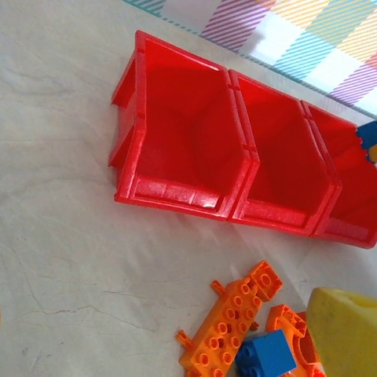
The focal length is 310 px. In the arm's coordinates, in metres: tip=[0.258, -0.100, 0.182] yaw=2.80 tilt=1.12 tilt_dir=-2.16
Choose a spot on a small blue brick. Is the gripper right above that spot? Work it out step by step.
Small blue brick: at (265, 355)
Going straight down, the gripper lands at: (44, 360)
Offset right in the picture ≈ 0.173 m
Offset up in the picture ≈ 0.006 m
Picture right, in the arm's axes = (cos(yaw), sin(yaw)) = (cos(2.80), sin(2.80)) = (-0.942, 0.335)
Picture up, in the arm's axes = (-sin(yaw), cos(yaw)) = (-0.335, -0.942)
Move = offset right × picture right + offset up × picture up = 0.173 × (-0.942, 0.335) + 0.006 × (-0.335, -0.942) = (-0.165, 0.052) m
Goal = tip + move = (0.258, -0.100) + (-0.165, 0.052) = (0.093, -0.048) m
Length of the move = √((-0.165)² + 0.052²) = 0.173 m
Lined up (within 0.02 m)? 0.173 ≥ 0.02, so no
